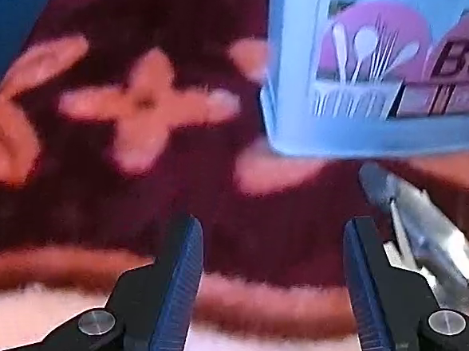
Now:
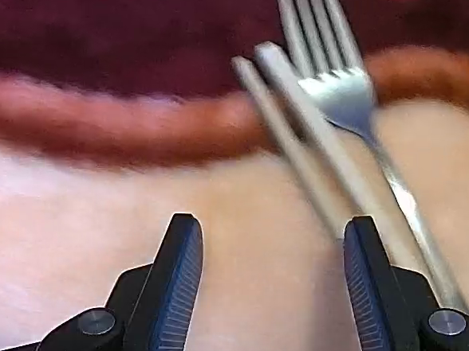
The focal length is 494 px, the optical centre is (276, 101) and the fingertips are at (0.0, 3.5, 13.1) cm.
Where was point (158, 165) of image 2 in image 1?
[308, 340]
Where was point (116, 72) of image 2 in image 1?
[269, 266]
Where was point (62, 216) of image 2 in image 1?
out of view
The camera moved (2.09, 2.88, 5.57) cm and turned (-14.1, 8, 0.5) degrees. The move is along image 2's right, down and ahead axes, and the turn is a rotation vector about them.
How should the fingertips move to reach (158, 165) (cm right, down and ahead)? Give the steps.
In image 1: (308, 340)
Lens distortion: too large to triangulate
Estimated depth: about 14.1 cm
Right of the camera: about -3.5 cm
Down from the camera: about 1.9 cm
Offset = (right, down, depth) - fingertips = (-3.5, 1.9, 14.1) - (0.0, 3.5, 13.1) = (-3.5, -1.6, 1.0) cm
Between the fingers? maybe
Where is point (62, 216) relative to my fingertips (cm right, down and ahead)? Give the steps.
In image 1: out of view, so can't triangulate
Estimated depth: about 12.6 cm
Right of the camera: about -6.0 cm
Down from the camera: about 3.2 cm
Offset = (right, down, depth) - fingertips = (-6.0, 3.2, 12.6) - (0.0, 3.5, 13.1) = (-6.0, -0.3, -0.5) cm
Between the fingers? no
